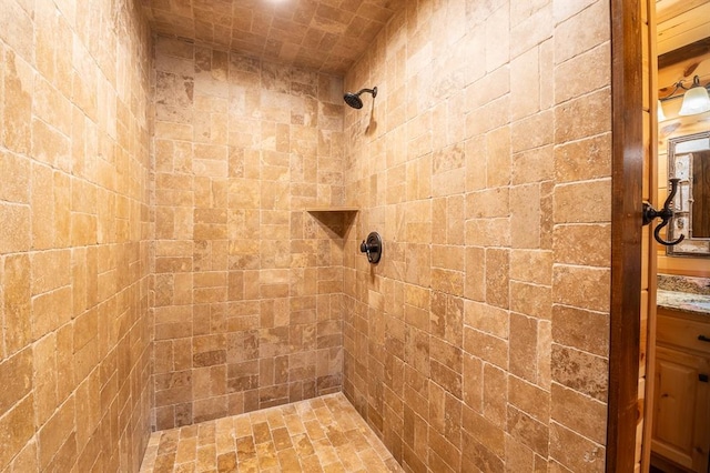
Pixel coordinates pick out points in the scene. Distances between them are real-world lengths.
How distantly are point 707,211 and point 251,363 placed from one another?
3.26 meters

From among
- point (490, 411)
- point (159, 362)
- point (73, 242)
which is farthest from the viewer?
point (159, 362)

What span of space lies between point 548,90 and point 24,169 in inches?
57.6

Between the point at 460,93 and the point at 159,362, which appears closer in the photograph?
the point at 460,93

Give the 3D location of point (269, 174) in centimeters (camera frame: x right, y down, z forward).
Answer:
(-66, -47, 232)

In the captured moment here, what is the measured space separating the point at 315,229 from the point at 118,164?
136cm

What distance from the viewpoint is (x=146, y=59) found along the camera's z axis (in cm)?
188

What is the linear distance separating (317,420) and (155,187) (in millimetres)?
1988

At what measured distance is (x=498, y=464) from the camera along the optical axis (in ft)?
3.75

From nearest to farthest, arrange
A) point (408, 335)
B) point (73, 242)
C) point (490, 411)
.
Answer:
point (73, 242) → point (490, 411) → point (408, 335)

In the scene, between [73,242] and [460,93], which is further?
[460,93]

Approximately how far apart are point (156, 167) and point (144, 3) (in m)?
0.93

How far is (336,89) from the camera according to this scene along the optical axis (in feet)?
8.32

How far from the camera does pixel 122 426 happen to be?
142cm

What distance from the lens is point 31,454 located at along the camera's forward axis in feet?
2.42

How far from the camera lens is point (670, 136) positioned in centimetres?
208

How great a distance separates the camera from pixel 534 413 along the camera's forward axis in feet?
3.32

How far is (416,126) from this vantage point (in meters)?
1.63

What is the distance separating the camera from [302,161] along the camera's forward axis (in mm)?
2430

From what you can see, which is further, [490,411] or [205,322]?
[205,322]

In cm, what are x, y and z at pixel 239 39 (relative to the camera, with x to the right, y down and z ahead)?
(-79, -134, 206)

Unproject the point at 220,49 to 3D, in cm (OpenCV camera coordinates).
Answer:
(-97, -135, 218)

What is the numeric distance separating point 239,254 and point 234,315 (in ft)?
1.48
